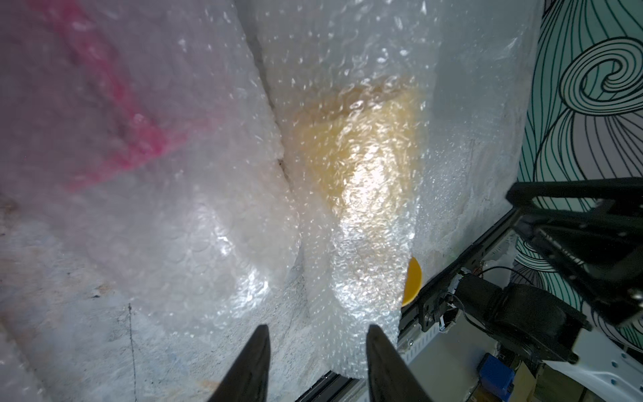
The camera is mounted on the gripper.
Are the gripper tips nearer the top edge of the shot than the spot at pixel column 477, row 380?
yes
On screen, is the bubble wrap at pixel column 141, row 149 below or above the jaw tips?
above
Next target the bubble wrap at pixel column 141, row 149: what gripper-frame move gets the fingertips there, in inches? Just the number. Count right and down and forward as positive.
-2.5, -2.7, 0.7
